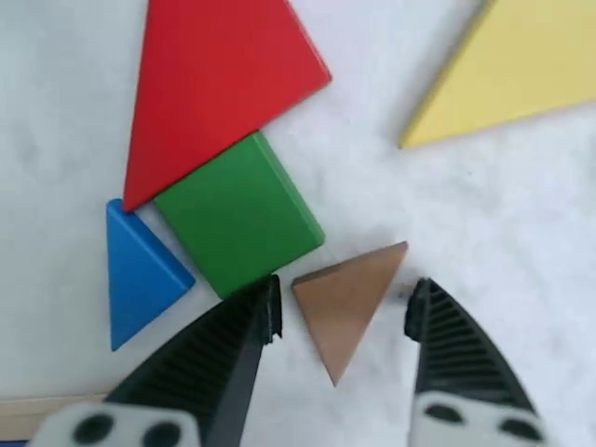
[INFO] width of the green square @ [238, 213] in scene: 4 centimeters.
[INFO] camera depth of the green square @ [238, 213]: 12 centimeters.
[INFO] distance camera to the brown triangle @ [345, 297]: 12 centimeters.
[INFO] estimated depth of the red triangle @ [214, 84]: 11 centimeters.
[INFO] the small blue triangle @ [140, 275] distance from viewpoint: 13 centimeters.
